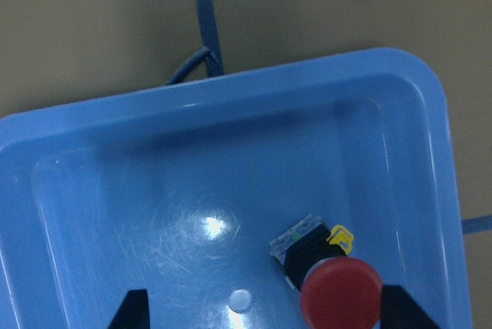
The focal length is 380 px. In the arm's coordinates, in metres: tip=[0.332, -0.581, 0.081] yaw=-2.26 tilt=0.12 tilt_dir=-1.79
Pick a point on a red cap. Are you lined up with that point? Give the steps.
Red cap: pixel (341, 290)
Where the gripper would land: (240, 245)
Offset right in the image ≈ 0.030 m
Offset up in the image ≈ 0.006 m (as if seen from straight overhead; perspective puts the point's pixel below the landing spot)
Image right, in the arm's axes = (cos(yaw), sin(yaw)) = (cos(-2.26), sin(-2.26)) = (-0.636, -0.772)
Image up, in the arm's axes = (-sin(yaw), cos(yaw)) = (0.772, -0.636)
Move = offset right * image right + offset up * image up = 0.030 * (-0.636, -0.772) + 0.006 * (0.772, -0.636) = (-0.014, -0.027) m
New position = tip + move = (0.332, -0.581) + (-0.014, -0.027) = (0.318, -0.608) m
Distance to move = sqrt((-0.014)^2 + (-0.027)^2) = 0.030 m
Lined up (within 0.02 m)? 0.030 >= 0.02, so no
